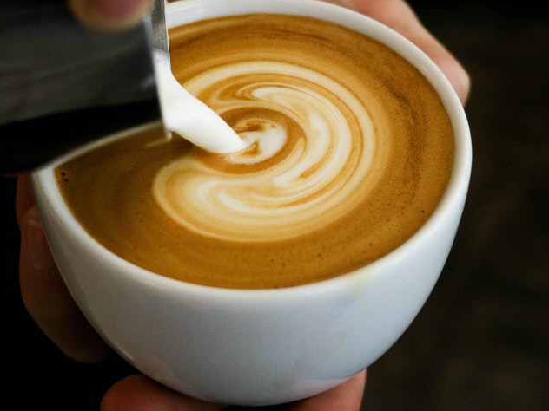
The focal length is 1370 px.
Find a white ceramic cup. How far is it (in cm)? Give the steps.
Position in the image: (274, 318)
Endpoints: (117, 352), (471, 155)
Size in the image = sqrt((471 - 117)^2 + (352 - 155)^2) = 405 px
True size: about 9.7 cm
Distance = focal length * true size / size in the image = 1370 * 9.7 / 405 = 32.8 cm
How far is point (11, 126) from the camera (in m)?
0.30
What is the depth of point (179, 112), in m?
0.35
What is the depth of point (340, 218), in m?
0.34
